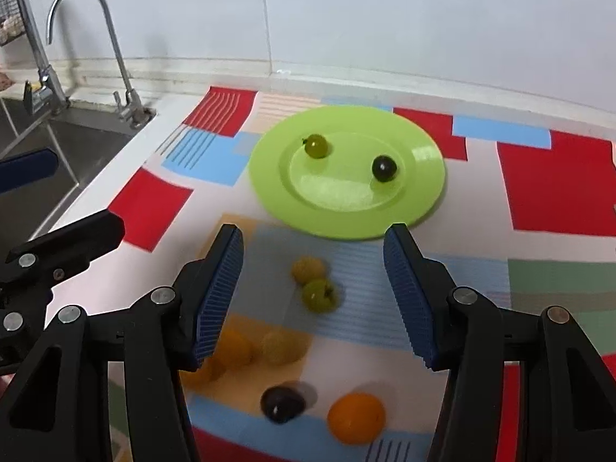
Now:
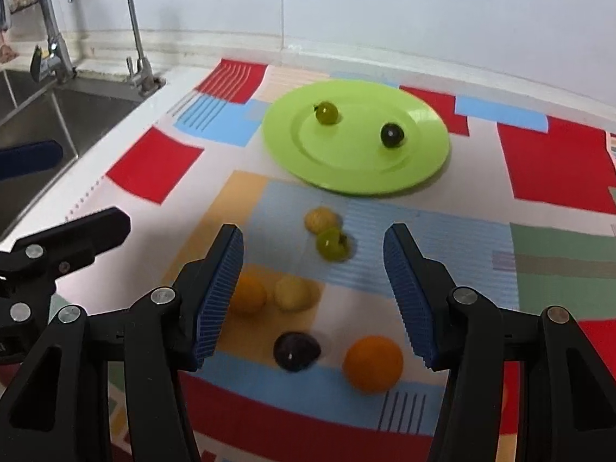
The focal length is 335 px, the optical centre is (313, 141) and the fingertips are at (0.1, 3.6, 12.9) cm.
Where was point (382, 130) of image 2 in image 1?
[374, 164]
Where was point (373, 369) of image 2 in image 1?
[354, 427]
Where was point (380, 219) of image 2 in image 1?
[371, 263]
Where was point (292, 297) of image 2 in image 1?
[279, 351]
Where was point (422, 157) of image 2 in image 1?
[416, 191]
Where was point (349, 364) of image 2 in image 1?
[334, 417]
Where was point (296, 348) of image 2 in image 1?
[283, 399]
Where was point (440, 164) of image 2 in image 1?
[436, 198]
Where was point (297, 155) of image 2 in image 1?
[285, 195]
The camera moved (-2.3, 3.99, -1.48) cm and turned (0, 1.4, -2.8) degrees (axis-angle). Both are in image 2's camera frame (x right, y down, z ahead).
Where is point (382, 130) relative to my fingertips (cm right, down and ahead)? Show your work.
Same point in image 1: (374, 164)
Lens distortion: small
Without the rotation = (374, 164) rotated by (0, -1.4, 2.8) degrees = (364, 167)
Parallax in y = 167 - 130 = 37 px
Pixels from centre = 167 - 141 = 26 px
Depth = (focal length * move down - pixels from centre * move ahead) / parallax = (335 * 3.99 - 26 * (-1.48)) / 37 = (1336.65 - (-38.48)) / 37 = 1375.13 / 37 = 37.2 cm
Right of the camera = (x - centre x) * depth / focal length = (382 - 313) * 37.2 / 335 = 7.7 cm
Down from the camera = (y - centre y) * depth / focal length = (130 - 141) * 37.2 / 335 = -1.2 cm
From the fingertips = (right, down, depth) - fingertips = (7.7, -1.2, 37.2) - (0.1, 3.6, 12.9) = (7.6, -4.8, 24.3) cm
Between the fingers? no
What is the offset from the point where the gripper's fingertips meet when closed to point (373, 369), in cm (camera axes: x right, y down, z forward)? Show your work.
Same point in image 1: (354, 427)
Lens distortion: too large to triangulate
Estimated depth ~ 16.3 cm
Right of the camera ~ 3.6 cm
Down from the camera ~ 13.6 cm
From the fingertips = (right, down, depth) - fingertips = (3.6, 13.6, 16.3) - (0.1, 3.6, 12.9) = (3.5, 10.0, 3.4) cm
Between the fingers? no
